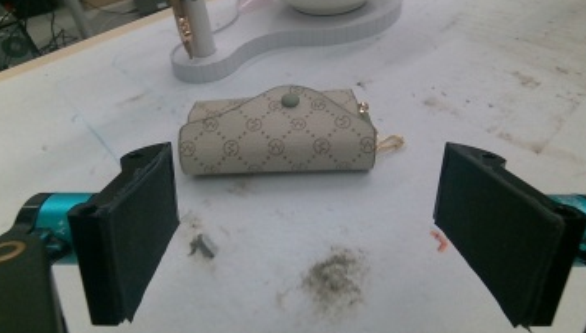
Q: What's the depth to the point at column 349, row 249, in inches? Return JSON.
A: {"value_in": 6.9}
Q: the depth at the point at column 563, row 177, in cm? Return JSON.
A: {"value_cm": 19.9}
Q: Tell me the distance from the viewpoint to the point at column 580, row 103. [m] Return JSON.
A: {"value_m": 0.241}
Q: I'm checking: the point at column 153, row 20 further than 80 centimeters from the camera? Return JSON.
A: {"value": false}
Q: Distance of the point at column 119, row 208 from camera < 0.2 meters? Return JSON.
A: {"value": true}
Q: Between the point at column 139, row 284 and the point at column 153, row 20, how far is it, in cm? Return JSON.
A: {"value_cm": 38.2}
